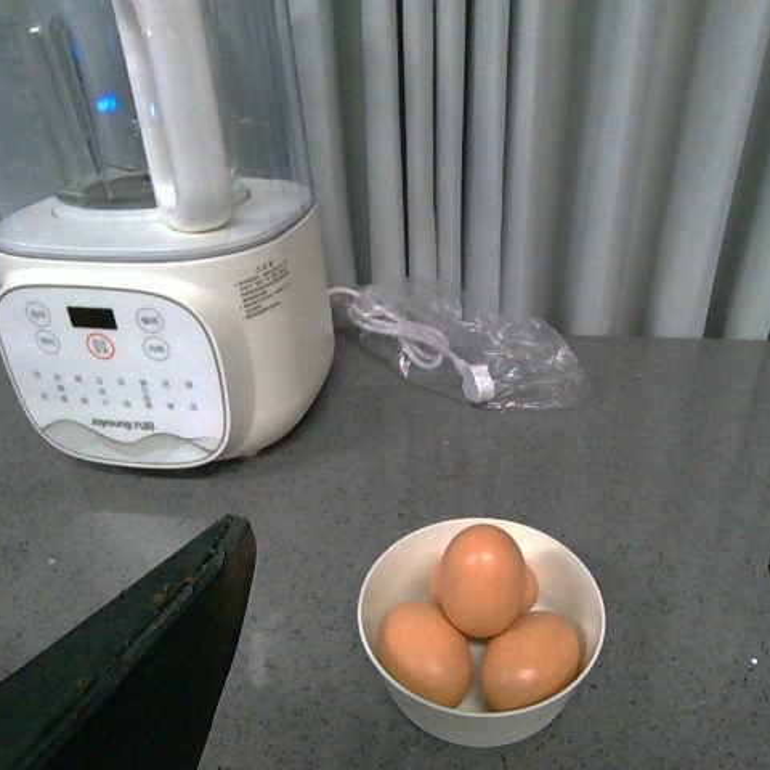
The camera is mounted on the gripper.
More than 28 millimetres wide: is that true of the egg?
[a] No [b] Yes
[b]
